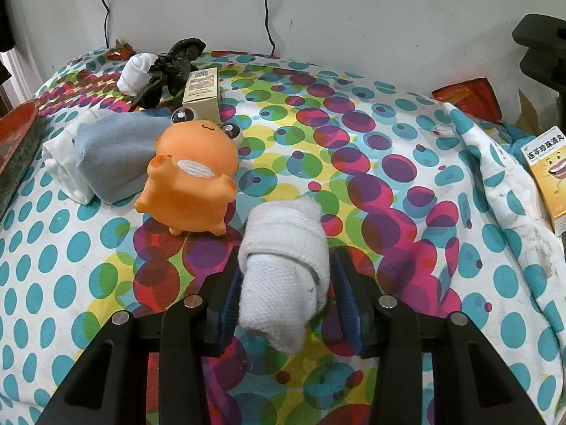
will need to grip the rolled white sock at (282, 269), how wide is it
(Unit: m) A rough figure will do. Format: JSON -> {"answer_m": 0.03}
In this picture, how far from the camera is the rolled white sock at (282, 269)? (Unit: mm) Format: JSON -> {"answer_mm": 80}
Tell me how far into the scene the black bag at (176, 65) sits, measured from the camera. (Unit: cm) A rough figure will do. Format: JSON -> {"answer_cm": 18}
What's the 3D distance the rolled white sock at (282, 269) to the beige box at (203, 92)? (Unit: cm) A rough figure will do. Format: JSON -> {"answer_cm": 16}
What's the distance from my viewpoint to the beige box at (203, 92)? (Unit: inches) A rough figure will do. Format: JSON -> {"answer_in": 7}
